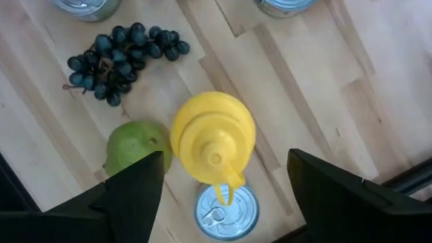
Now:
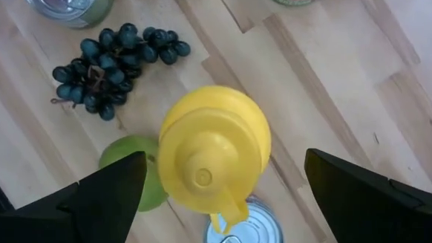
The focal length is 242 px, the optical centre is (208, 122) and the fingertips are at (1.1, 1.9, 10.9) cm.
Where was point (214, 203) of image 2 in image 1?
[223, 174]
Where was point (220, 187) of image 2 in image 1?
[226, 165]
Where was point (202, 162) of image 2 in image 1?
[214, 149]
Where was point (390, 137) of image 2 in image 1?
[348, 131]
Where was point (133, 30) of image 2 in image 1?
[142, 29]
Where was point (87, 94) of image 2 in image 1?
[98, 83]
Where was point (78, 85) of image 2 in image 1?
[88, 73]
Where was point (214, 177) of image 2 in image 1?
[222, 158]
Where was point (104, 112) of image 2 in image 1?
[111, 99]
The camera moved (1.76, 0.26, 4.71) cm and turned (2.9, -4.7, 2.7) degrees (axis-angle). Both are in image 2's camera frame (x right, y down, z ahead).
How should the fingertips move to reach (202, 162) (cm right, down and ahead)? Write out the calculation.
In image 1: (214, 149)
Lens distortion: small
With the camera's turn undone = (214, 149) rotated by (-2.9, 4.7, -2.7) degrees = (236, 161)
Parallax in x = 236 - 202 = 34 px
Pixels from centre = 236 - 208 = 28 px
Depth = (focal length * move right - pixels from centre * move ahead) / parallax = (242 * 1.76 - 28 * 4.71) / 34 = (425.92 - 131.88) / 34 = 294.04 / 34 = 8.6 cm
Right of the camera = (x - centre x) * depth / focal length = (202 - 208) * 8.6 / 242 = -0.2 cm
Down from the camera = (y - centre y) * depth / focal length = (162 - 122) * 8.6 / 242 = 1.4 cm
Offset = (right, down, depth) - fingertips = (-0.2, 1.4, 8.6) - (1.1, 1.9, 10.9) = (-1.3, -0.5, -2.3) cm
If I closed now, would that point be between the fingertips? maybe
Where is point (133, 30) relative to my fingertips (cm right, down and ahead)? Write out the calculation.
In image 1: (142, 29)
Lens distortion: small
With the camera's turn undone = (142, 29) rotated by (-2.9, 4.7, -2.7) degrees = (160, 47)
Parallax in x = 160 - 133 = 27 px
Pixels from centre = 160 - 208 = -48 px
Depth = (focal length * move right - pixels from centre * move ahead) / parallax = (242 * 1.76 - (-48) * 4.71) / 27 = (425.92 - (-226.08)) / 27 = 652 / 27 = 24.1 cm
Right of the camera = (x - centre x) * depth / focal length = (133 - 208) * 24.1 / 242 = -7.5 cm
Down from the camera = (y - centre y) * depth / focal length = (30 - 122) * 24.1 / 242 = -9.2 cm
Offset = (right, down, depth) - fingertips = (-7.5, -9.2, 24.1) - (1.1, 1.9, 10.9) = (-8.6, -11.1, 13.2) cm
If I closed now, would that point be between the fingertips? no
